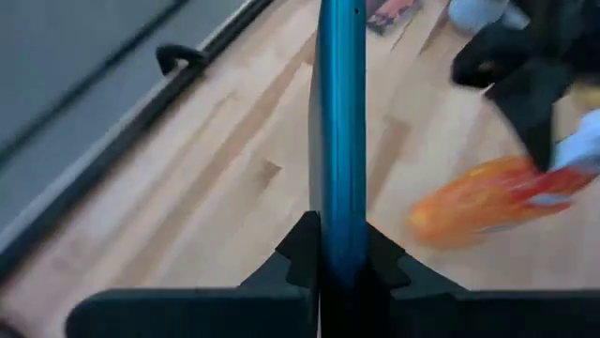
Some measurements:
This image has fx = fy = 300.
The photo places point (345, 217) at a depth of 7 centimeters.
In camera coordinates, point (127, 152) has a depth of 44 centimeters.
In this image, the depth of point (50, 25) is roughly 169 centimeters.
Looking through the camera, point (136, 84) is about 158 centimeters away.
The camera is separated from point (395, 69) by 55 centimeters.
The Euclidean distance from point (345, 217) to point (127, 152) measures 46 centimeters.
